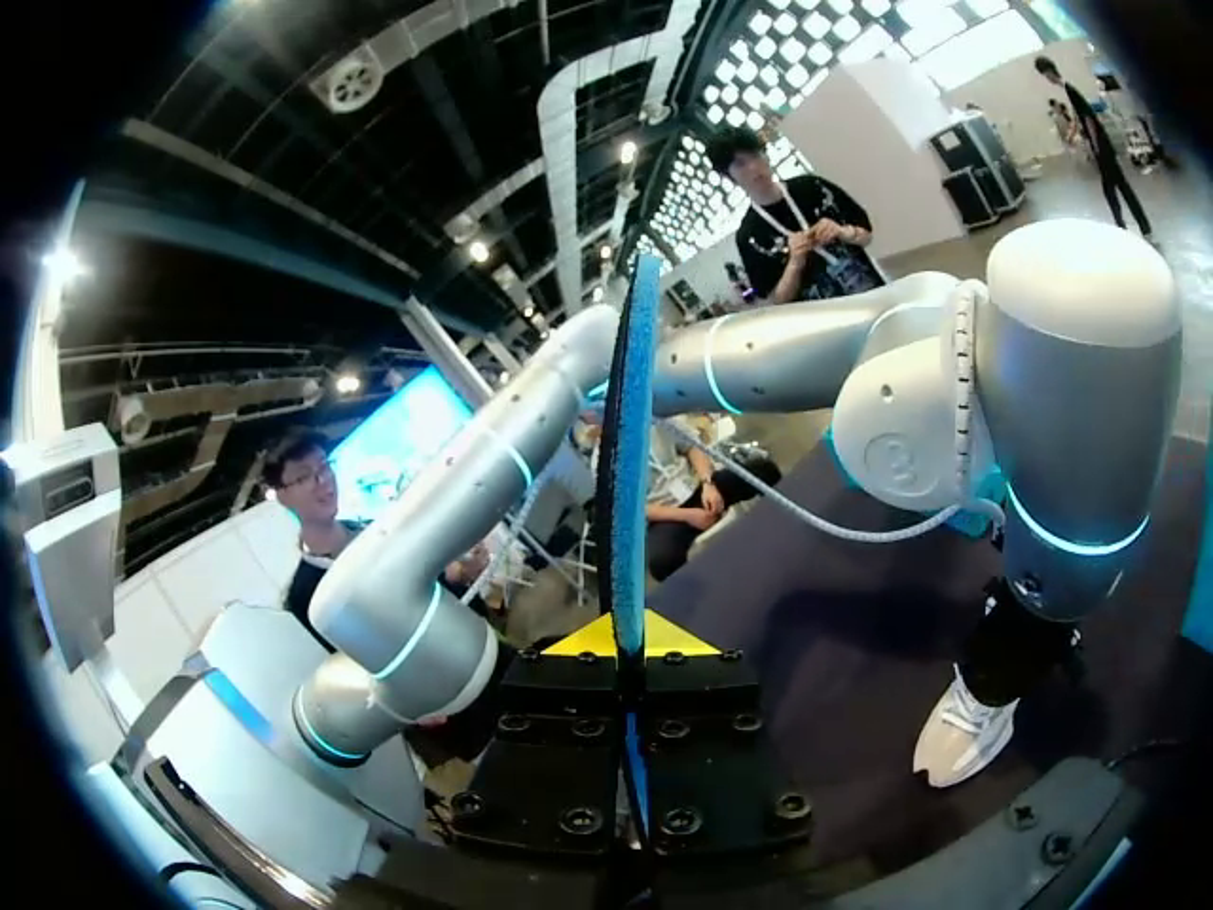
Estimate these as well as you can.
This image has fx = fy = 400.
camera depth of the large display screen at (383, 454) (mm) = 1598
